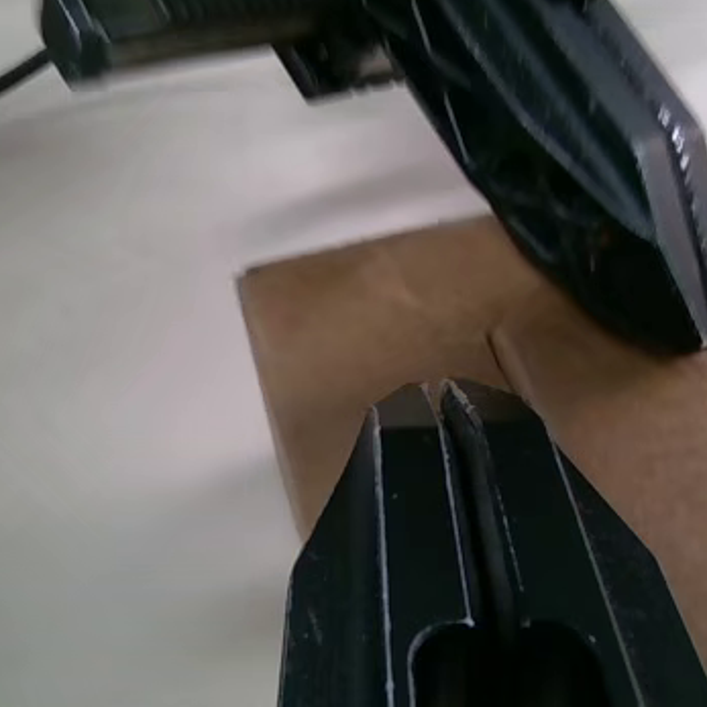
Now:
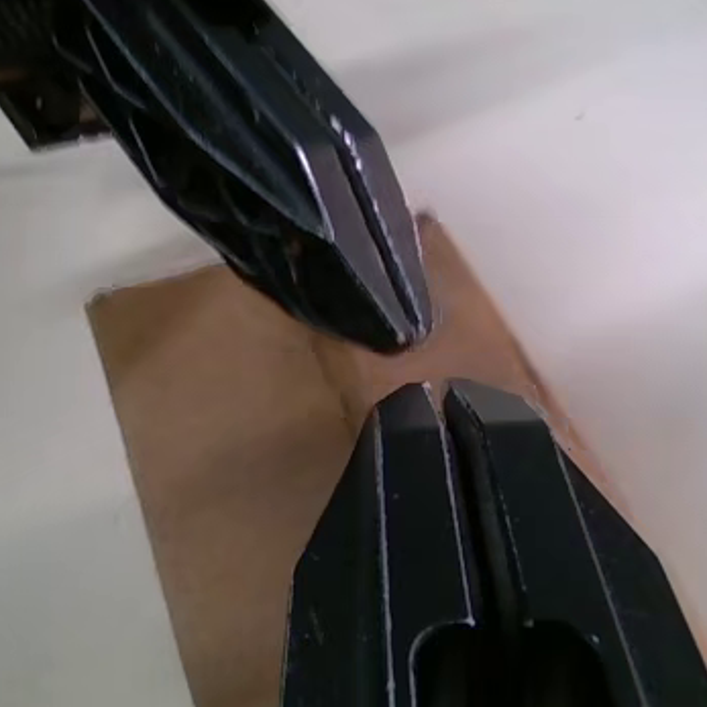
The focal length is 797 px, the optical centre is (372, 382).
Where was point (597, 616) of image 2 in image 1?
on the gripper
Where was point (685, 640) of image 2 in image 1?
on the gripper
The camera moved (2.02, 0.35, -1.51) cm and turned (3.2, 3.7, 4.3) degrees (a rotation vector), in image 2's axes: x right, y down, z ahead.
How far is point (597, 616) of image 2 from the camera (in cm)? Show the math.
Same point in image 1: it moves with the camera, so can't triangulate
Depth ≈ 6.1 cm
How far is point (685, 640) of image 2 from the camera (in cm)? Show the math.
Same point in image 1: it moves with the camera, so can't triangulate
Depth ≈ 6.2 cm
